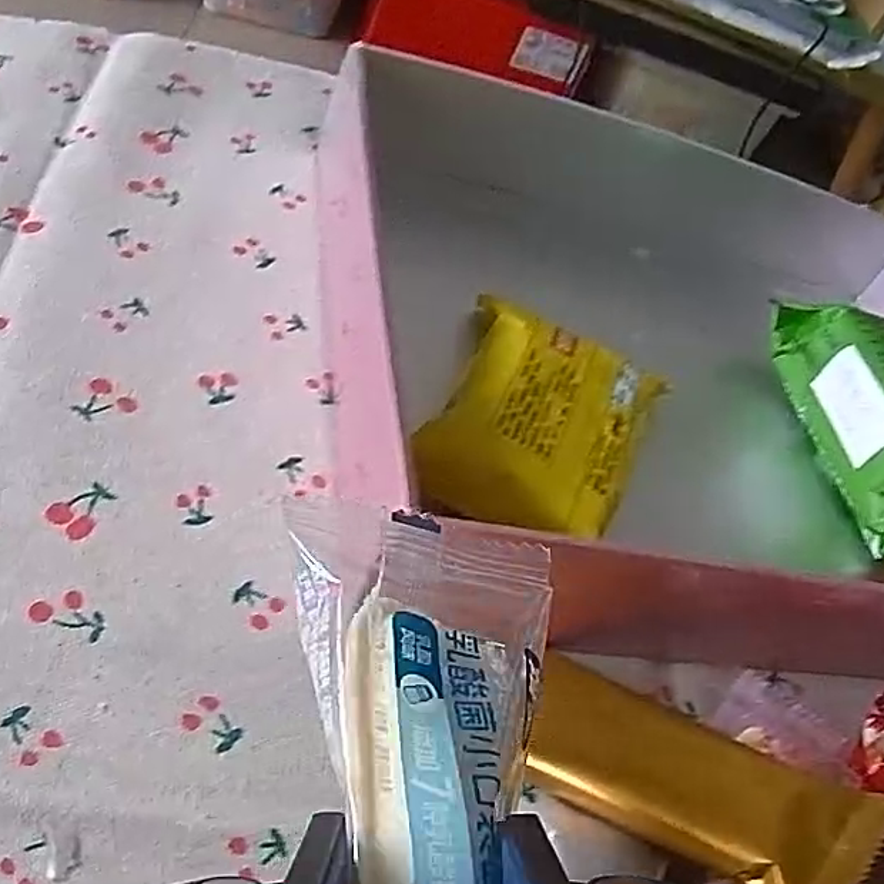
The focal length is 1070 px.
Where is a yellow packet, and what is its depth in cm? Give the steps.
Location: (541, 418)
Edge pixels: (449, 396), (627, 477)
Span in the image = √((627 - 449)² + (477 - 396)²) = 196 px
Real span ≈ 5.1 cm
Distance from the camera = focal length · real span / span in the image = 1070 · 5.1 / 196 = 27.8 cm
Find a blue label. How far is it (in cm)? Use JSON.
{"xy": [434, 767], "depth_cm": 14.5}
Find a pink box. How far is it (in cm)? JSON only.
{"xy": [719, 610], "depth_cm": 25.4}
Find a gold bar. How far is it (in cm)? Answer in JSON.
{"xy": [697, 789], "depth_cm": 21.7}
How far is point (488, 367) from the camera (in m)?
0.277
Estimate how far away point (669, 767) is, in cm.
22.2
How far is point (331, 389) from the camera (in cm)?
28.6
